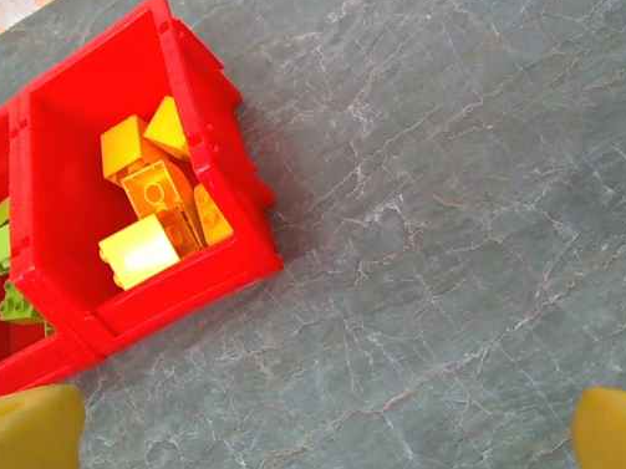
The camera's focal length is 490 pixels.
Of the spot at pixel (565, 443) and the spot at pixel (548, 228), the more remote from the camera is the spot at pixel (548, 228).
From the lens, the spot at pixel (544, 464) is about 7.8 inches away.
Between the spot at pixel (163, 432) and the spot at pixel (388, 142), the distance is 8.3 inches.
